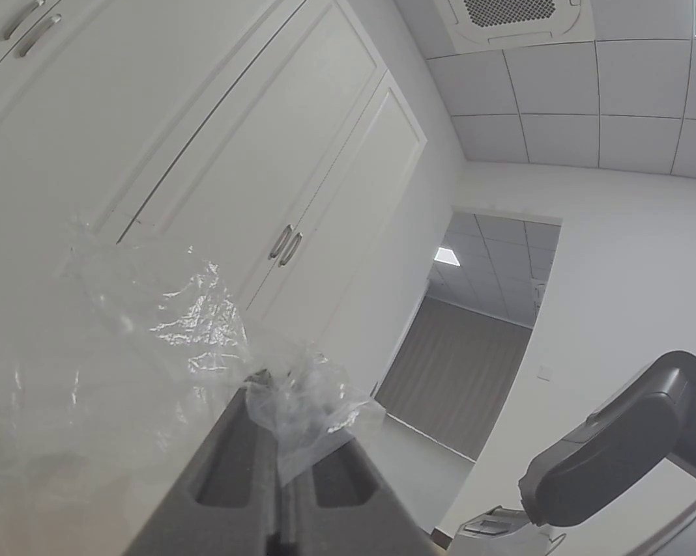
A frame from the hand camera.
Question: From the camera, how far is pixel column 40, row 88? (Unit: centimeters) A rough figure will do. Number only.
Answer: 37

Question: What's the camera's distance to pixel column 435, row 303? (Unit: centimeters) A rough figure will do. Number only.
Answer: 790

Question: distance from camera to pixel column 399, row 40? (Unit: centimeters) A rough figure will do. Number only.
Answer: 196

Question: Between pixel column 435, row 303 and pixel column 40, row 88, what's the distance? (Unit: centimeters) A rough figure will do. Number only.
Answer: 799

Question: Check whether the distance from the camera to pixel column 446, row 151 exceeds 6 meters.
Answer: no

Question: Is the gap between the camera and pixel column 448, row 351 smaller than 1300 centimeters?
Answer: yes

